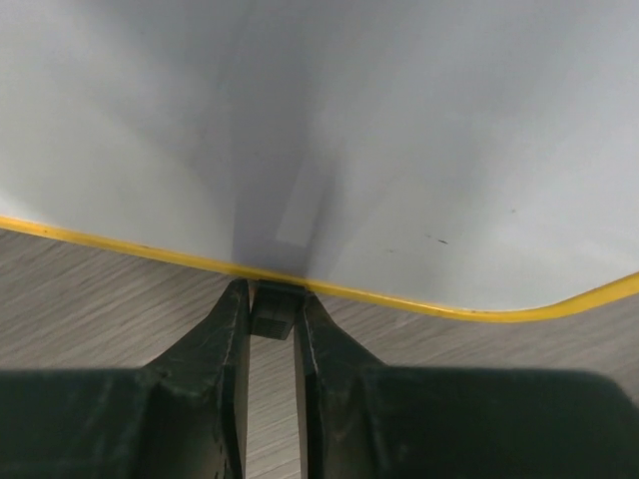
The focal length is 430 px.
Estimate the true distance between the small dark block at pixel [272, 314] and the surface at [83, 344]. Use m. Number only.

0.074

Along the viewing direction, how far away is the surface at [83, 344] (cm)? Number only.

15.2

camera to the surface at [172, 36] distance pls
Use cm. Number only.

12.4

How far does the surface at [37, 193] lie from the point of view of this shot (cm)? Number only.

13.8

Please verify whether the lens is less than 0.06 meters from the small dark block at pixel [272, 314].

No

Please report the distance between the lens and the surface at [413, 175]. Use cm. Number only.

14.2

